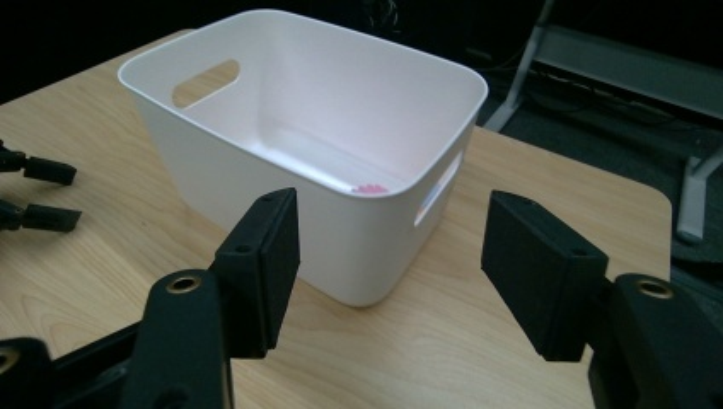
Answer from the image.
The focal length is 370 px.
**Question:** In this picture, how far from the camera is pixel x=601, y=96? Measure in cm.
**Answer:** 176.6

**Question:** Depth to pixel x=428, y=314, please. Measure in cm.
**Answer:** 31.5

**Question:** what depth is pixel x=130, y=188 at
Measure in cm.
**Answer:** 40.4

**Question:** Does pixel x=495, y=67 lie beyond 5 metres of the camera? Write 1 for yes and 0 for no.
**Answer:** 0

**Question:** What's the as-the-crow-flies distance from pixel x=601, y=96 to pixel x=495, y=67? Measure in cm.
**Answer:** 51.5

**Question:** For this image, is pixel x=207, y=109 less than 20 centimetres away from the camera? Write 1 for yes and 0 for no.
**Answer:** 0

